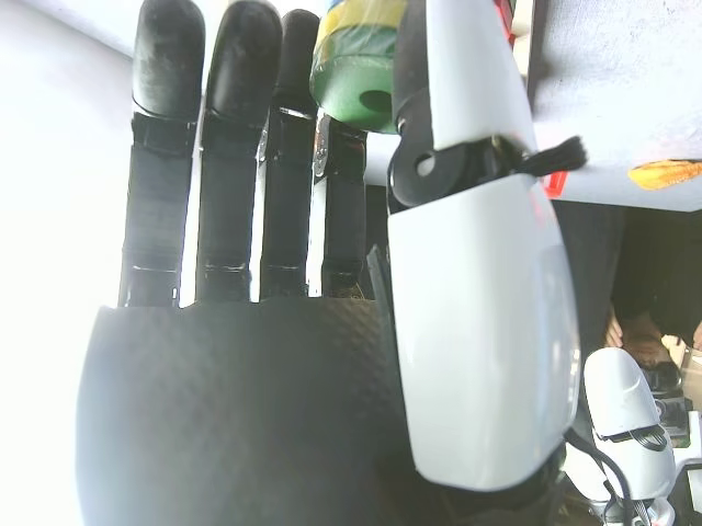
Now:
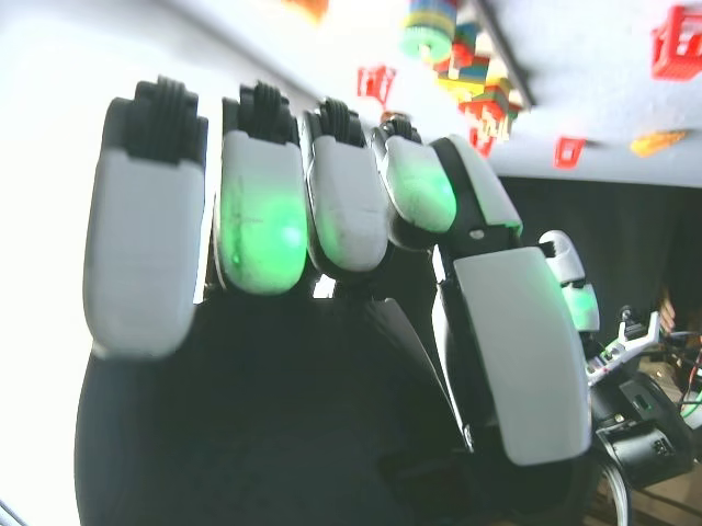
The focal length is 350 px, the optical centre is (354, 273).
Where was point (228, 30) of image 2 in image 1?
out of view
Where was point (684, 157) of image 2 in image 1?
[681, 184]
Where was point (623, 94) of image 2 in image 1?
[668, 113]
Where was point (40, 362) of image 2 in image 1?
out of view
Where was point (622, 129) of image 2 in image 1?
[629, 154]
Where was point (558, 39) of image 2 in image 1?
[637, 14]
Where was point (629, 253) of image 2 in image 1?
[577, 268]
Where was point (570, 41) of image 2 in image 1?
[656, 19]
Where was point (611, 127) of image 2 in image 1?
[617, 151]
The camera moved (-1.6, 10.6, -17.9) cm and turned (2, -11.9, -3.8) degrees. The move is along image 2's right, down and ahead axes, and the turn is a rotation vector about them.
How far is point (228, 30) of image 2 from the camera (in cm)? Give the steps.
In image 1: out of view, so can't triangulate
Depth by eye ≈ 40.7 cm
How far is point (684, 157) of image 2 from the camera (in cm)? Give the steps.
In image 1: (681, 184)
Lens distortion: too large to triangulate
Depth by eye ≈ 49.0 cm
